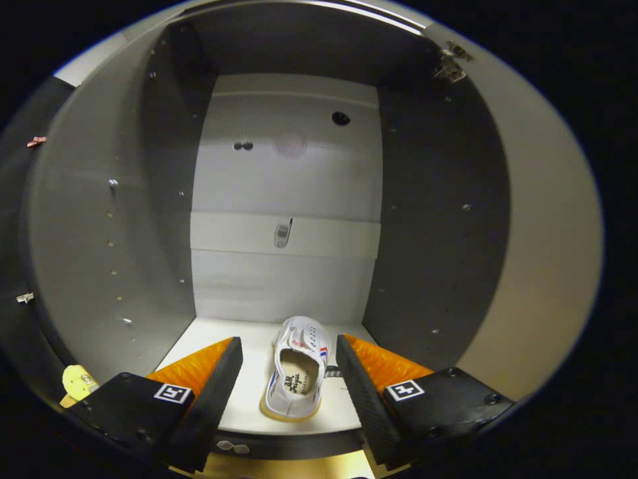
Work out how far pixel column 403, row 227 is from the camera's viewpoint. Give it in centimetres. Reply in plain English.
Measured from the camera, pixel column 403, row 227 is 31.9 centimetres away.
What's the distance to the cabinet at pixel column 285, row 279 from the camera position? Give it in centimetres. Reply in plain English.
The depth of the cabinet at pixel column 285, row 279 is 37.5 centimetres.
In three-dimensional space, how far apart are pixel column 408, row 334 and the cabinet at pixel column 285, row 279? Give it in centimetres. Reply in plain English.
The distance separating pixel column 408, row 334 and the cabinet at pixel column 285, row 279 is roughly 23.1 centimetres.
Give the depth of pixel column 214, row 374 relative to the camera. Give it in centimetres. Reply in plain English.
Pixel column 214, row 374 appears at a camera distance of 8.0 centimetres.
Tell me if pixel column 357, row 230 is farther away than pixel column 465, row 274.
Yes.
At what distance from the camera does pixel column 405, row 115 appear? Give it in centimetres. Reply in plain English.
Along the camera's viewing axis, pixel column 405, row 115 is 28.5 centimetres out.
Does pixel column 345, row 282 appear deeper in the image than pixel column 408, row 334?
Yes.
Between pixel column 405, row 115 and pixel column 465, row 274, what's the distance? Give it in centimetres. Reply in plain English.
Straight-line distance, pixel column 405, row 115 to pixel column 465, row 274: 29.0 centimetres.
